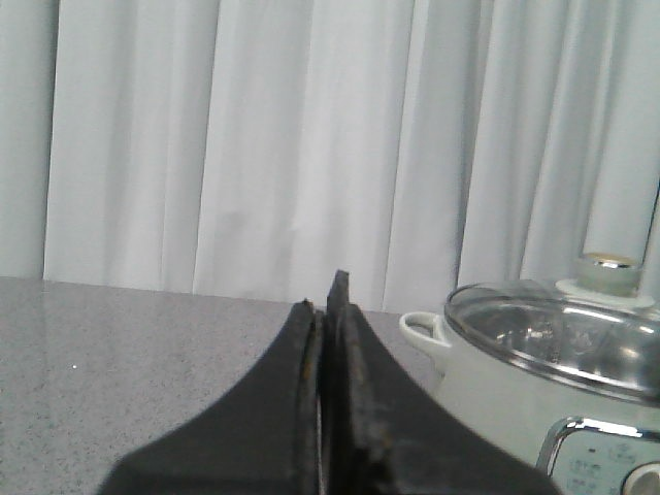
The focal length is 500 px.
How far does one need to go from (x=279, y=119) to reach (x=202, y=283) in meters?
0.30

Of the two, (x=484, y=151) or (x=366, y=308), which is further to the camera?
(x=366, y=308)

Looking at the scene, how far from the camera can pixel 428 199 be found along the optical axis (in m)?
0.80

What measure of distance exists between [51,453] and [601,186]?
792 mm

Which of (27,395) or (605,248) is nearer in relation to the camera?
(27,395)

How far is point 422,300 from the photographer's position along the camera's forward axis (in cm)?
83.3

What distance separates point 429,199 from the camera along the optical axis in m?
0.80

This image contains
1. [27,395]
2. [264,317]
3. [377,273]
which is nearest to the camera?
[27,395]

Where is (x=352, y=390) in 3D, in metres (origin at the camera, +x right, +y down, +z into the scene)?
(0.003, 0.026, 0.078)

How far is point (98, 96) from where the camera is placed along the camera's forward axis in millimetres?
791

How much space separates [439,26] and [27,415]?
702mm

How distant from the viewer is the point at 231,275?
2.760 ft

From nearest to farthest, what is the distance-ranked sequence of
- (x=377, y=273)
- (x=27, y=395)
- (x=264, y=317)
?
(x=27, y=395)
(x=264, y=317)
(x=377, y=273)

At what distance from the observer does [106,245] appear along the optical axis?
842 millimetres

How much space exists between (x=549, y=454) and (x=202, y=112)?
0.66 meters

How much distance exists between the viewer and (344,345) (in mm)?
97

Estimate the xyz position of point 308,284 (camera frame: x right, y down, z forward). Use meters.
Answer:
(-0.037, 0.100, 0.845)

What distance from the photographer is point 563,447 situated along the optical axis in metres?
0.30

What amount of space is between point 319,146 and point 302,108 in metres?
0.06

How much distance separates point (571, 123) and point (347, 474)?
818mm

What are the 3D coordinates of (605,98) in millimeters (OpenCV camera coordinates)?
(420, -193, 779)

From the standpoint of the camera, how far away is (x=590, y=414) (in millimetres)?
301

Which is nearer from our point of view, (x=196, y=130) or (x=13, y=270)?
(x=196, y=130)
